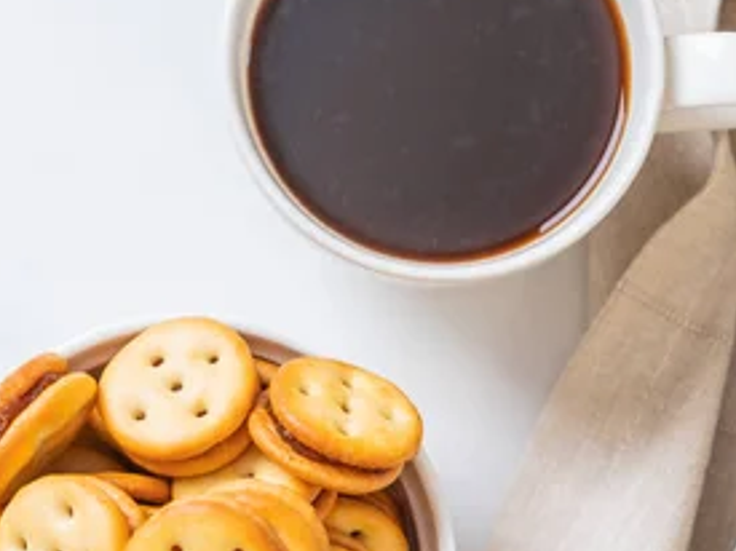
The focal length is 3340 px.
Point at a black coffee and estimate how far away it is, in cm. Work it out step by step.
Pixel: (437, 73)
Endpoints: (250, 57), (624, 89)
Size in pixels = √((624 - 250)² + (89 - 57)²) = 375 px
Physical size ≈ 8.1 cm
Distance from the camera = focal length · physical size / size in pixels = 3340 · 8.1 / 375 = 72.1 cm
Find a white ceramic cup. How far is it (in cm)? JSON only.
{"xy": [651, 57], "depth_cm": 70.3}
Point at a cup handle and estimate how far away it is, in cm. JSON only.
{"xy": [729, 81], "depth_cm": 69.8}
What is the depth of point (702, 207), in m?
0.744
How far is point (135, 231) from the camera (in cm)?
76.0
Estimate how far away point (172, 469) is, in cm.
70.0
